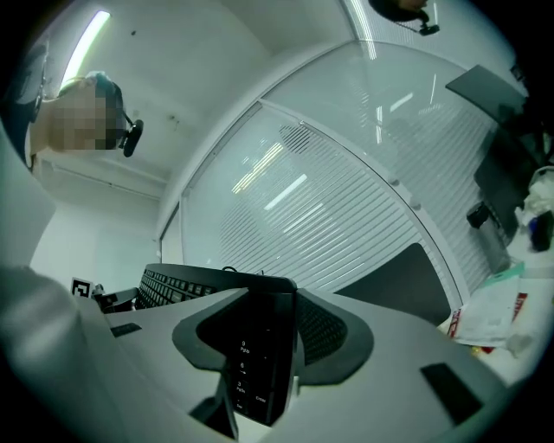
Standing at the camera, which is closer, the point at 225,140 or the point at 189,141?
the point at 225,140

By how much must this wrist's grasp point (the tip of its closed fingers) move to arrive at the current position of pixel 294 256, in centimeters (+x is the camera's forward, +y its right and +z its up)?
(33.7, 7.4, -6.0)

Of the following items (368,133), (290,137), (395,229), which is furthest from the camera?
(290,137)

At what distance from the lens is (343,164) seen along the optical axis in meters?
0.41

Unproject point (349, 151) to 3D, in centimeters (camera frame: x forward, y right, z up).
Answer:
(39.5, 26.1, 25.6)

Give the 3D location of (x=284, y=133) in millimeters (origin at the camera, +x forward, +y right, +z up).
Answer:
(610, 47, 476)

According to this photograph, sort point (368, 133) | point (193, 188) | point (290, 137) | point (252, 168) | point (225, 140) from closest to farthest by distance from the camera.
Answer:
1. point (368, 133)
2. point (290, 137)
3. point (252, 168)
4. point (225, 140)
5. point (193, 188)

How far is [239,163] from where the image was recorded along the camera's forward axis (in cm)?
77.6

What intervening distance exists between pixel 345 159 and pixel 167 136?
2.38 meters

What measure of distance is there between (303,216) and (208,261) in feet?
2.02

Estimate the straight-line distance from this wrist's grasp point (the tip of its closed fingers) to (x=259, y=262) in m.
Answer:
0.43

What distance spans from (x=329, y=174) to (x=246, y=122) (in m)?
0.92

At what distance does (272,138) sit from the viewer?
0.66 meters

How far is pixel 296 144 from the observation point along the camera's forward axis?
1.798ft

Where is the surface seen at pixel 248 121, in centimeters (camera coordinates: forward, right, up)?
(89.5, -22.2, 83.2)

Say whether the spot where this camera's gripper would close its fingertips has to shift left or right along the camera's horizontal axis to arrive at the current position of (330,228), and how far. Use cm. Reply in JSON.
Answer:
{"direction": "right", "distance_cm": 18.0}

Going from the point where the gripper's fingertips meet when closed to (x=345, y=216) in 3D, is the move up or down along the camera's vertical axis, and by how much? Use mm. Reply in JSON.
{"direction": "up", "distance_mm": 75}

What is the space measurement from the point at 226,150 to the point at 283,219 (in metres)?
0.84

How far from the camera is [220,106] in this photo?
4.391ft

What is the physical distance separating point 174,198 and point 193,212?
0.64 meters

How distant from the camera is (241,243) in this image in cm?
60.0

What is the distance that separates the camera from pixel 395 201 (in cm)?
29.6

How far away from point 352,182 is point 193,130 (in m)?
2.21

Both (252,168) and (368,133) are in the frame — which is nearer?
(368,133)

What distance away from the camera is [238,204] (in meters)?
0.67

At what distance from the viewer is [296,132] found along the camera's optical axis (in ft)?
1.85
